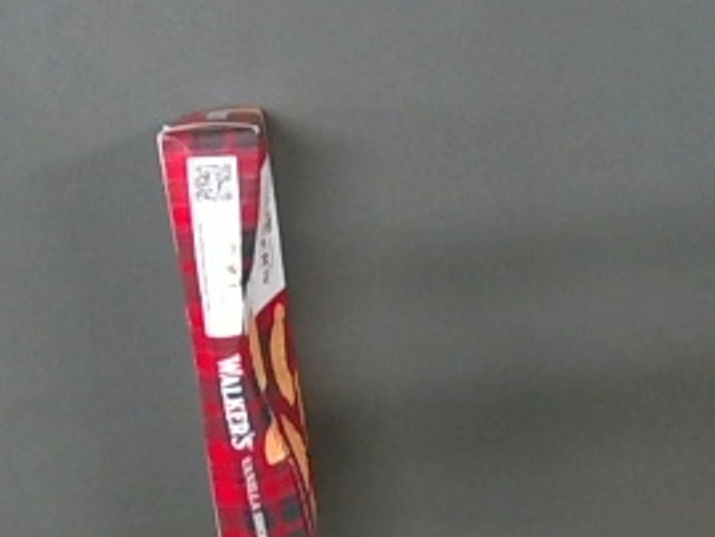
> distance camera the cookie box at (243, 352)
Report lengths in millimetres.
approximately 429mm
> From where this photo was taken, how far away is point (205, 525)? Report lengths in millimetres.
approximately 557mm
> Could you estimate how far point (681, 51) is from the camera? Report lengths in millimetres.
approximately 518mm
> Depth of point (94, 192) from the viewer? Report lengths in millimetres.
approximately 518mm
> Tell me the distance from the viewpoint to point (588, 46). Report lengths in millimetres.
approximately 515mm
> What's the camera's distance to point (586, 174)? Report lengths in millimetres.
approximately 528mm
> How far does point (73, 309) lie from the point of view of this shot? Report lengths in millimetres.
approximately 529mm
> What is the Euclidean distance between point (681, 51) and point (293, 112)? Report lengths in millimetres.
approximately 193mm
